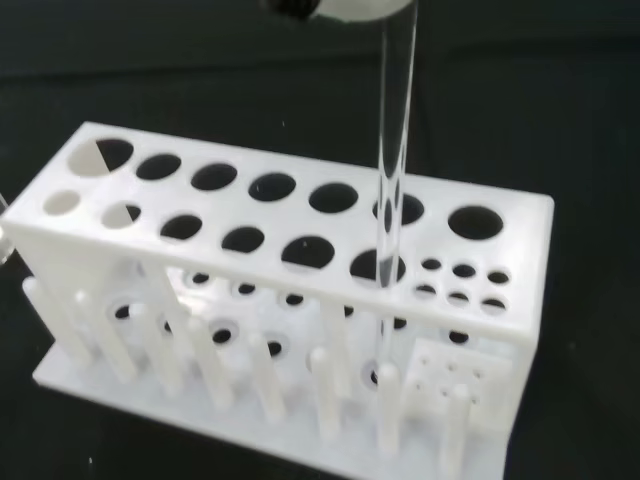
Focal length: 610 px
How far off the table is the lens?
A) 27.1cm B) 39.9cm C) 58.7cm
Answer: A) 27.1cm
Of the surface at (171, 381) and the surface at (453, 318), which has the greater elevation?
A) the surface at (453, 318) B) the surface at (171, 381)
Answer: A) the surface at (453, 318)
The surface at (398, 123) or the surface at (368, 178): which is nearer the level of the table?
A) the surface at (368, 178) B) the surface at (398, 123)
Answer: A) the surface at (368, 178)
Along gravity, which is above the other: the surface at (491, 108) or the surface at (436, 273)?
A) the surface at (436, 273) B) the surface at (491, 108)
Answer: A) the surface at (436, 273)
